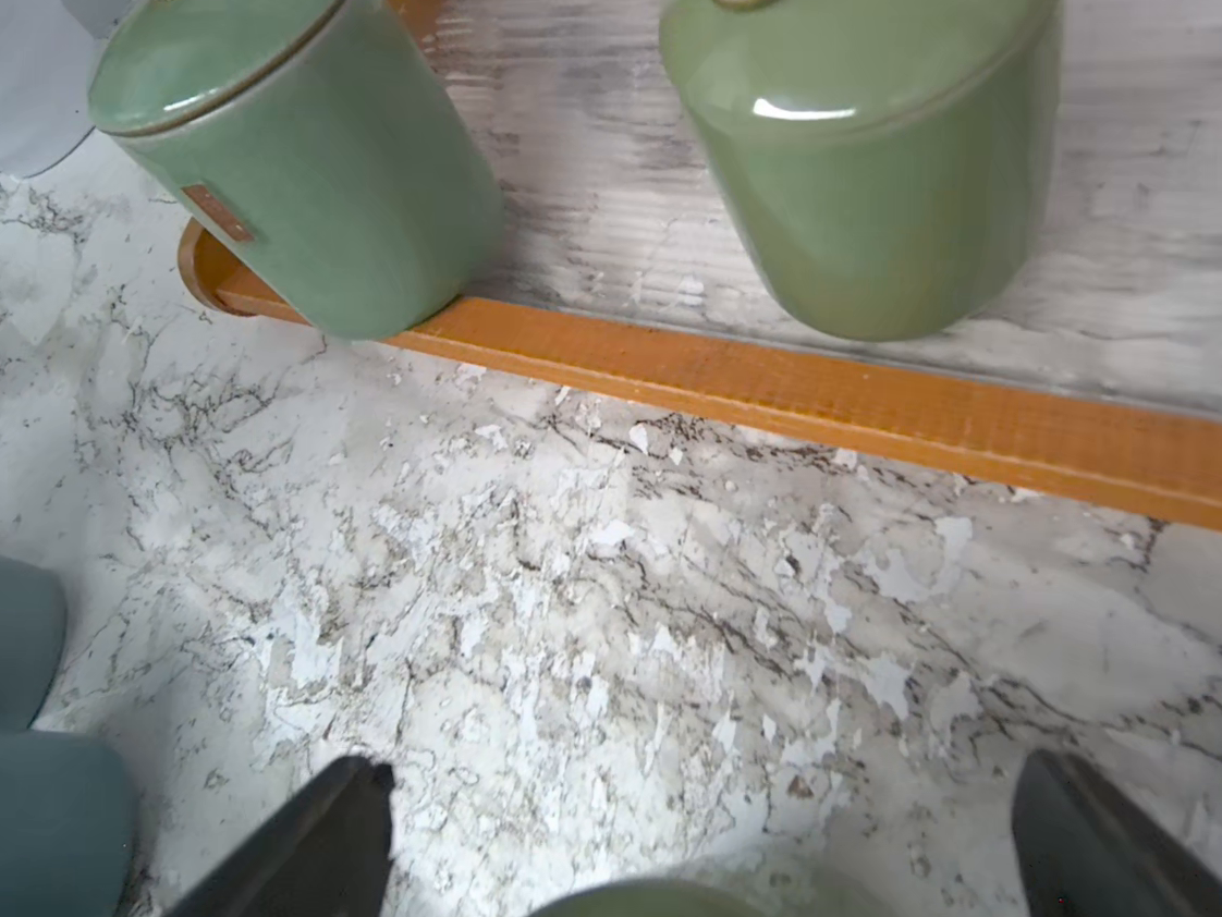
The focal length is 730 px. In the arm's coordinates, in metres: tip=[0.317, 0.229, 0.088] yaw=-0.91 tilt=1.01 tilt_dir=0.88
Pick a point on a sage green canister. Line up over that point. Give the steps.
Sage green canister: pixel (864, 2)
Going straight down, the gripper lands at: (808, 814)
Error right in the picture ~ 0.037 m
Error up in the picture ~ 0.106 m
Picture right, in the arm's axes = (cos(yaw), sin(yaw)) = (cos(-0.91), sin(-0.91)) = (0.614, -0.790)
Picture up, in the arm's axes = (-sin(yaw), cos(yaw)) = (0.790, 0.614)
Move = error right * picture right + error up * picture up = 0.037 * (0.614, -0.790) + 0.106 * (0.790, 0.614) = (0.106, 0.036) m
New position = tip + move = (0.317, 0.229) + (0.106, 0.036) = (0.423, 0.265) m
Distance to move = sqrt(0.106**2 + 0.036**2) = 0.112 m
Already lined up (within 0.02 m)? 0.112 >= 0.02, so no
